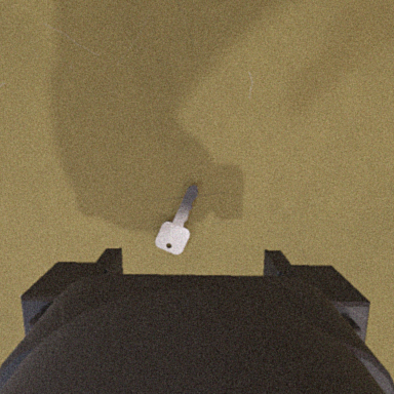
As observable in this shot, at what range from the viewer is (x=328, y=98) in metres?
0.195

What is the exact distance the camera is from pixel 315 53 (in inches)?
7.47

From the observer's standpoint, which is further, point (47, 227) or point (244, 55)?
point (47, 227)

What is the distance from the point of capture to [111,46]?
0.615 ft

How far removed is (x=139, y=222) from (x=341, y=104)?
0.493ft

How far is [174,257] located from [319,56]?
15.9 centimetres

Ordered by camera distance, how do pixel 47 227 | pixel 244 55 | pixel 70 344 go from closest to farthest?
pixel 70 344 < pixel 244 55 < pixel 47 227

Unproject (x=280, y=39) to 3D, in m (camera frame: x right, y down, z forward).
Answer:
(0.050, -0.095, 0.188)

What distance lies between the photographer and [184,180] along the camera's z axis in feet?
0.670

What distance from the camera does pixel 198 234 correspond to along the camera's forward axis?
0.212 metres

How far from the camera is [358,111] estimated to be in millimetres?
197

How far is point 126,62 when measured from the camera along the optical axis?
189 millimetres

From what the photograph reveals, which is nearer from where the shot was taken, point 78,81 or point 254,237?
point 78,81

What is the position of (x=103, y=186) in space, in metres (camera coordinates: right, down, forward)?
(-0.063, -0.007, 0.205)

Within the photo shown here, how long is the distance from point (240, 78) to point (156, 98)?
54mm

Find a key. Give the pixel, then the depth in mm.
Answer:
[177, 227], 208 mm

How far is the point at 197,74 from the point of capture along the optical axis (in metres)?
0.191

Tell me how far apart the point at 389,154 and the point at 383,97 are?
36mm
